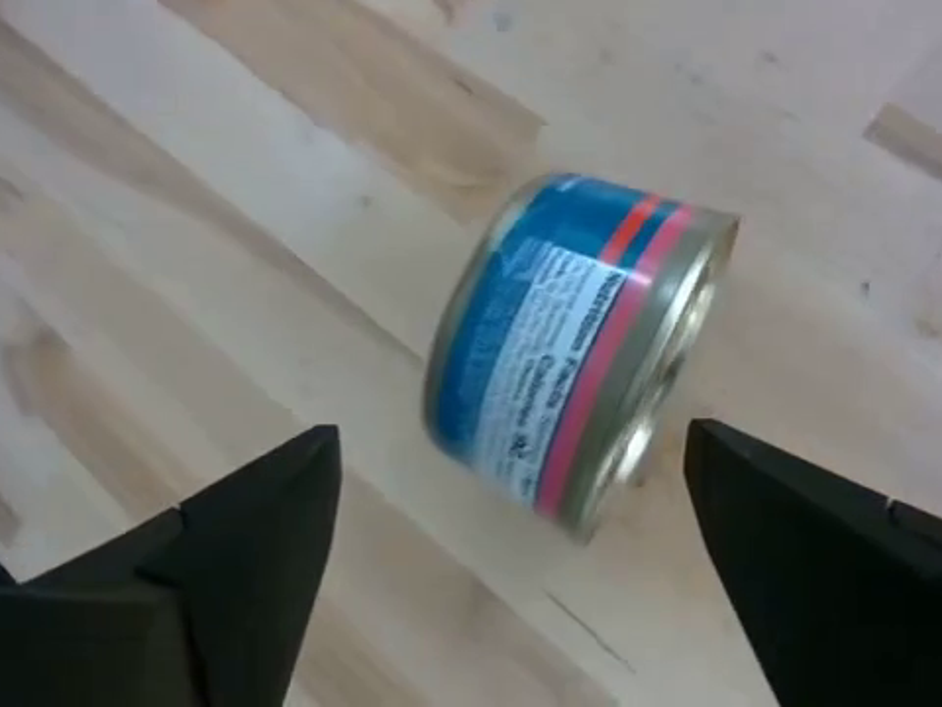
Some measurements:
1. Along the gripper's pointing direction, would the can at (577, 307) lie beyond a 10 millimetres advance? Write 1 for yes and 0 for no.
1
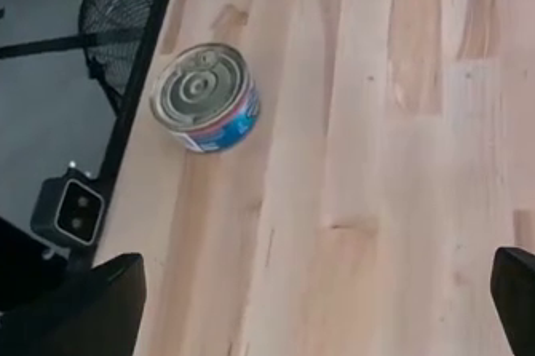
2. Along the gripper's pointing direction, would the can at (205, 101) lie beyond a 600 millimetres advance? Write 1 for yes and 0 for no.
0
